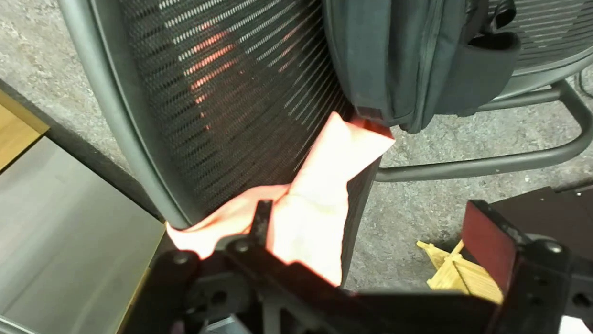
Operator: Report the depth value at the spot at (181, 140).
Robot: about 22.5 centimeters
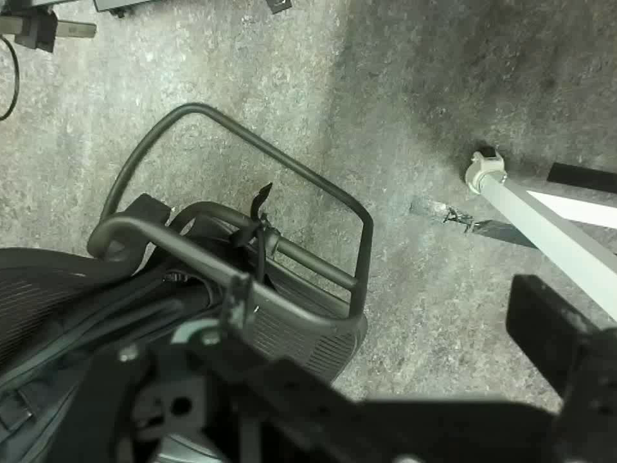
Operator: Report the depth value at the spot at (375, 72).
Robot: about 120.0 centimeters
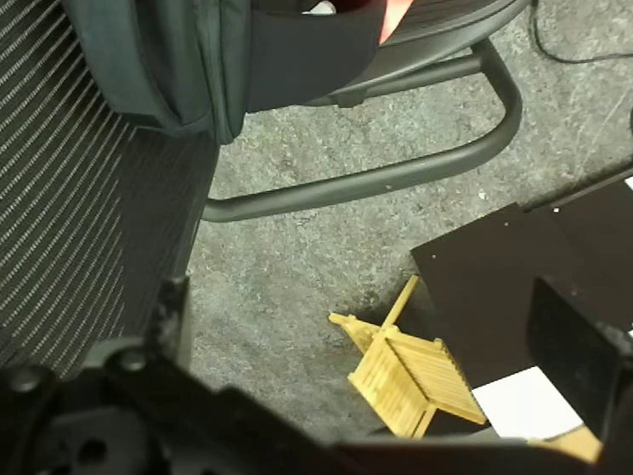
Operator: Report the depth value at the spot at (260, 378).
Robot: about 207.7 centimeters
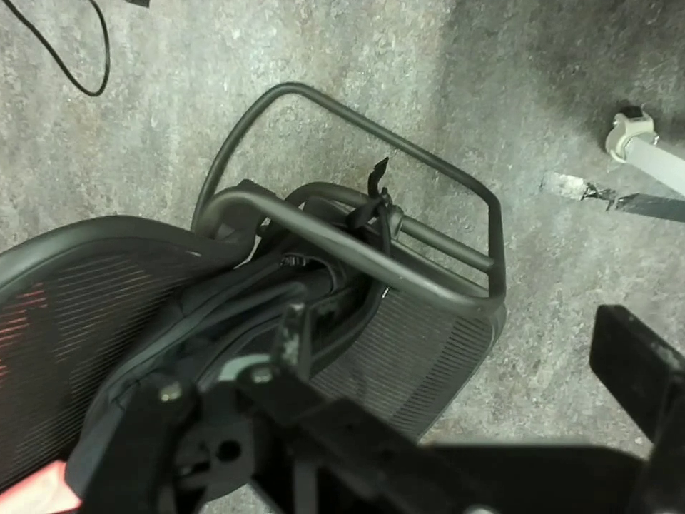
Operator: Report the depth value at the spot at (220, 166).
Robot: about 132.0 centimeters
